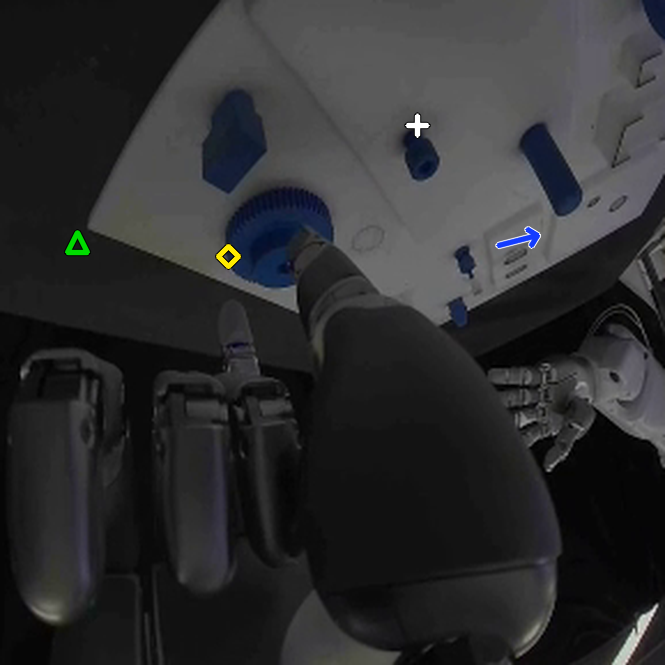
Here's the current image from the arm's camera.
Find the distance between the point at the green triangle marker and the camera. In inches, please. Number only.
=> 5.1
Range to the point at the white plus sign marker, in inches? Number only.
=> 4.6
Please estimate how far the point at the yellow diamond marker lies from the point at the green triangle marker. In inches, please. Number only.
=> 3.5
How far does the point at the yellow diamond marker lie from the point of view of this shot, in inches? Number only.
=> 6.1
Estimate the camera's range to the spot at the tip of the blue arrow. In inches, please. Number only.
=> 9.4
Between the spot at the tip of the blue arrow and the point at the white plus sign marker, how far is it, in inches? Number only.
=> 7.5
